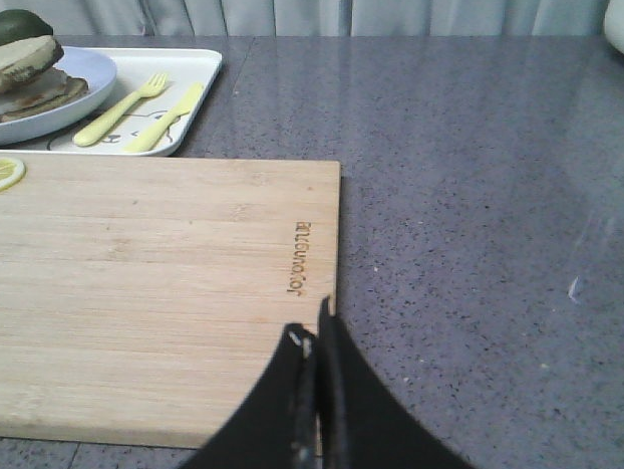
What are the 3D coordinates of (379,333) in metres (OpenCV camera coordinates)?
(0.039, 0.057, 0.287)

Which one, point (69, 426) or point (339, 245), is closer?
point (69, 426)

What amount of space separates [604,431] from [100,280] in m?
0.28

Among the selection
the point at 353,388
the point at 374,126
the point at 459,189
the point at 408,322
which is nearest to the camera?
the point at 353,388

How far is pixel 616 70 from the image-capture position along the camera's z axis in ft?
1.95

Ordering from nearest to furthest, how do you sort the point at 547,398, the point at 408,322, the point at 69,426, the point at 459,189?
the point at 69,426, the point at 547,398, the point at 408,322, the point at 459,189

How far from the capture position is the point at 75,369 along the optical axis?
25.3cm

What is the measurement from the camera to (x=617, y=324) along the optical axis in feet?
0.96

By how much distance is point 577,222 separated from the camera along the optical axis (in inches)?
14.46

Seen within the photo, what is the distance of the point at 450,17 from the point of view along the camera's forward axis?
0.68 meters

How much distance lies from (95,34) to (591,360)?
75.0cm

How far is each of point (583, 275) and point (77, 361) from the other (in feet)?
1.00

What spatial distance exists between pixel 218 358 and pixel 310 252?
93 mm

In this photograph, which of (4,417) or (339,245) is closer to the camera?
(4,417)

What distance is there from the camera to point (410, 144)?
462 mm

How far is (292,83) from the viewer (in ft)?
1.89

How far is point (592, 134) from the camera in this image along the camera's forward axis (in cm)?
47.4

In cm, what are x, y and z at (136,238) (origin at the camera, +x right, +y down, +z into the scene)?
(-11.7, 0.3, 33.1)

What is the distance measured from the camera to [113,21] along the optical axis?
0.72 m

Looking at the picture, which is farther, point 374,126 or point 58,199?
point 374,126

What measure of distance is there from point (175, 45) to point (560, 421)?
0.64m

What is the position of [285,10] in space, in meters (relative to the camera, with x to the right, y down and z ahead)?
(-0.037, -0.313, 0.689)

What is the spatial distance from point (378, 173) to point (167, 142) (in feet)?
0.65
